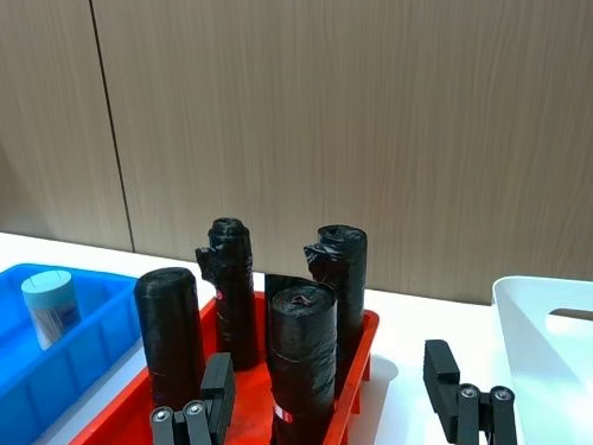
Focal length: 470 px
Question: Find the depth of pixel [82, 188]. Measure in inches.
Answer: 30 inches

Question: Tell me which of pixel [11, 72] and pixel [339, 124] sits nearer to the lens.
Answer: Pixel [339, 124]

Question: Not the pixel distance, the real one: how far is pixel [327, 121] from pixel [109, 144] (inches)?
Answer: 14 inches

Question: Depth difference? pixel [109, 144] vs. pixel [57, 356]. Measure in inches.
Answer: 11 inches

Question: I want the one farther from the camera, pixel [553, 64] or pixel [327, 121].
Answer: Pixel [327, 121]

